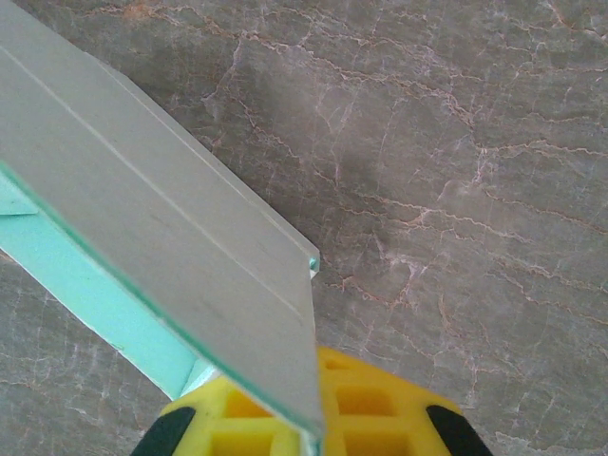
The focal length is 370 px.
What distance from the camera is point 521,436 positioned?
0.218m

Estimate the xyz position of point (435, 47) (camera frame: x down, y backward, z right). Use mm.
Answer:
(-94, -195, 67)

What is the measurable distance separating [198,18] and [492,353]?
0.830 feet

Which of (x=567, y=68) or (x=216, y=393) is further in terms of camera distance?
(x=567, y=68)

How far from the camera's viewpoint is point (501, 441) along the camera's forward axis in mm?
219

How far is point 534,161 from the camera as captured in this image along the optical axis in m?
0.197

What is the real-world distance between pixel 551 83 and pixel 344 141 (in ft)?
0.365

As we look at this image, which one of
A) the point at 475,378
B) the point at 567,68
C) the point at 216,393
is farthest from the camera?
the point at 475,378

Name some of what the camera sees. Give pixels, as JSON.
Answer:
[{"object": "lid", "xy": [161, 209]}]

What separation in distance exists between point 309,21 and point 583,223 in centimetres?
18.4

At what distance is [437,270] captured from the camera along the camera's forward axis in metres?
0.210

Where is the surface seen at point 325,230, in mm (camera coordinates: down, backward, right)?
(3, -213, 10)

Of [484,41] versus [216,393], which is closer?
[216,393]

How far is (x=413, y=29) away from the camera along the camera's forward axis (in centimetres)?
19.5

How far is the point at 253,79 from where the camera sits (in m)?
0.206

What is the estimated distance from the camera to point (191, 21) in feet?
0.673

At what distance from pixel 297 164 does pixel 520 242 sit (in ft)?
0.428

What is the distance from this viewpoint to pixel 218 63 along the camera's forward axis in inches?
8.14
